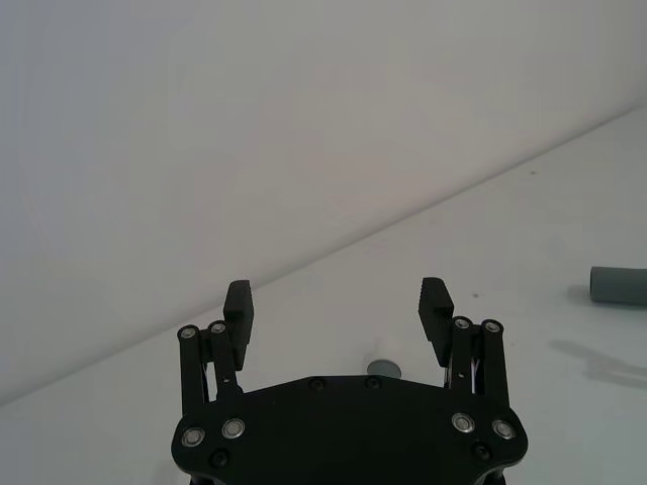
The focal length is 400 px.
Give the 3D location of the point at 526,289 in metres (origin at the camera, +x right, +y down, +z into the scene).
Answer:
(0.175, 0.039, 0.341)

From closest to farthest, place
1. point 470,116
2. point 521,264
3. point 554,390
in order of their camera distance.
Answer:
point 554,390, point 521,264, point 470,116

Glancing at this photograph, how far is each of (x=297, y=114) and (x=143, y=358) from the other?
261 mm

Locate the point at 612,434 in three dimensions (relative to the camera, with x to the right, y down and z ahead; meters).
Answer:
(0.168, 0.111, 0.229)

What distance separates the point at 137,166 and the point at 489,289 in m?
0.316

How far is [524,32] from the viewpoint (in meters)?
0.521

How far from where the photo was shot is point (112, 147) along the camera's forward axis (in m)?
0.311

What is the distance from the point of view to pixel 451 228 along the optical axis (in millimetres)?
444

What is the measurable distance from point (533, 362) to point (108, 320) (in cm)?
35.8

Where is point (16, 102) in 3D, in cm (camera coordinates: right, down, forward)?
(-21.1, -9.8, 27.2)

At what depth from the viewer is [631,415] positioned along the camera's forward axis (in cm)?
23.7

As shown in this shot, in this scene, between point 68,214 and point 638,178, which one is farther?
point 638,178

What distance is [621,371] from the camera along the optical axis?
0.264 m

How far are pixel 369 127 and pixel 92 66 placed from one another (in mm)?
266

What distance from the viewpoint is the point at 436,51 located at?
447 millimetres

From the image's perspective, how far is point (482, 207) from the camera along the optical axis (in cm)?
47.6

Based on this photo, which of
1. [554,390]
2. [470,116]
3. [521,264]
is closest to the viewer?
[554,390]

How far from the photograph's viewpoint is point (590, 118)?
0.695 m

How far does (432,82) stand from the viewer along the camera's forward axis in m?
0.464

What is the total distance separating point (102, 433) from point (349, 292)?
0.225 m

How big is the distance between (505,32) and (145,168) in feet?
1.542

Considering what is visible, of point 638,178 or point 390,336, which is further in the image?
point 638,178

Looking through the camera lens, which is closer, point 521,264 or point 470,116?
point 521,264
